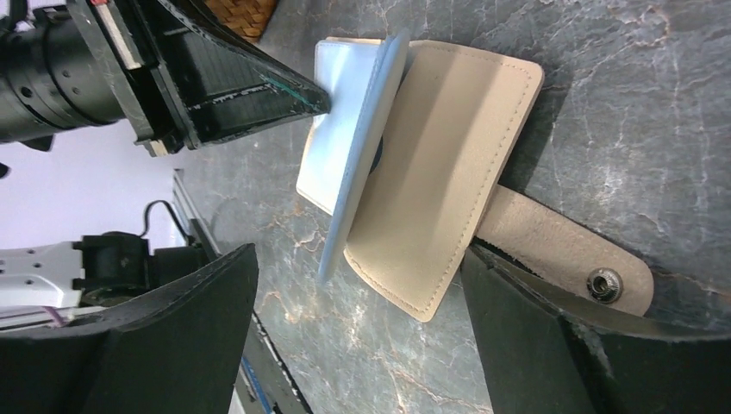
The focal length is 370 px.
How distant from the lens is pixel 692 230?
0.09m

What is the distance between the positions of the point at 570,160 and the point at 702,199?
35mm

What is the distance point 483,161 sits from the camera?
134 millimetres

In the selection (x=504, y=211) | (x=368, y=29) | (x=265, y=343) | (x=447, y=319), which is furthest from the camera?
(x=265, y=343)

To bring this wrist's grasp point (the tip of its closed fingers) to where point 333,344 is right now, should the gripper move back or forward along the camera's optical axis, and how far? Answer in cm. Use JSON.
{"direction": "forward", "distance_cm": 9.8}

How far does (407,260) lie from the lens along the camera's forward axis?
0.16 metres

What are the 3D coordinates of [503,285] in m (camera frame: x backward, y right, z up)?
(-0.104, 0.039, -0.021)

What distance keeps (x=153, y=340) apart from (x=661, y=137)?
5.22 inches

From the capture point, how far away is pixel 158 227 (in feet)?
2.53

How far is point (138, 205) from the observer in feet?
2.42

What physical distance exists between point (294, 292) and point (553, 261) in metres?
0.21

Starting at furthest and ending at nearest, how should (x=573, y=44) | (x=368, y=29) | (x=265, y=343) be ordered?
(x=265, y=343), (x=368, y=29), (x=573, y=44)

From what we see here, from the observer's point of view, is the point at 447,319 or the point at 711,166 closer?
the point at 711,166

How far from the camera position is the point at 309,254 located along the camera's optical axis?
270 mm

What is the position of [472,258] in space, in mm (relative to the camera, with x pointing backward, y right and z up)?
(-134, 39, -18)

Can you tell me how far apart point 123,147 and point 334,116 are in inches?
25.01

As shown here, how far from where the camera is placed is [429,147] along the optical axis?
15.2 cm

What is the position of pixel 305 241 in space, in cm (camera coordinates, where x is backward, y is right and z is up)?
(-27.5, -4.3, -2.4)

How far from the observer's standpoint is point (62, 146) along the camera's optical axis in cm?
63.2

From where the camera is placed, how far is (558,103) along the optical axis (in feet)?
0.40

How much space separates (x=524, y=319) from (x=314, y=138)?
175mm

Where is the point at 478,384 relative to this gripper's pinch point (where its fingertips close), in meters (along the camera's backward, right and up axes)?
(-0.001, 0.049, -0.055)

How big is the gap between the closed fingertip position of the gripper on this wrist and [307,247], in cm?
13.0

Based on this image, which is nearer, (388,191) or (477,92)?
(477,92)

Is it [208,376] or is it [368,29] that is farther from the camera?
[368,29]

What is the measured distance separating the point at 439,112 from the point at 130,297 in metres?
0.44

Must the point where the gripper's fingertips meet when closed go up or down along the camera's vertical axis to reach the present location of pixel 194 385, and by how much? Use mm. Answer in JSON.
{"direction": "down", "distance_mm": 27}
